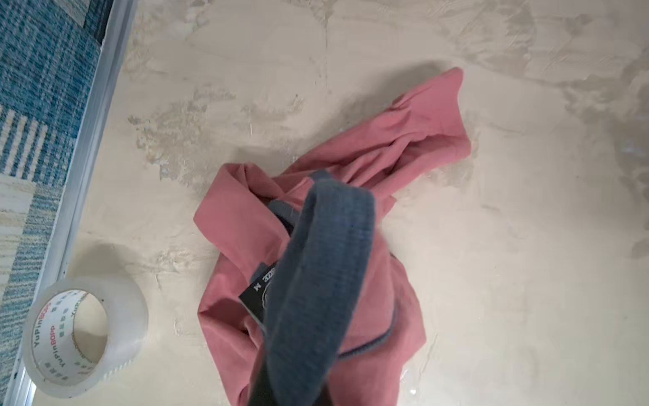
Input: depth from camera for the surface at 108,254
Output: 292 millimeters.
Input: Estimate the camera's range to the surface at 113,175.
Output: 305 millimeters.
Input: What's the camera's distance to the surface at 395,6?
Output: 335 millimeters.
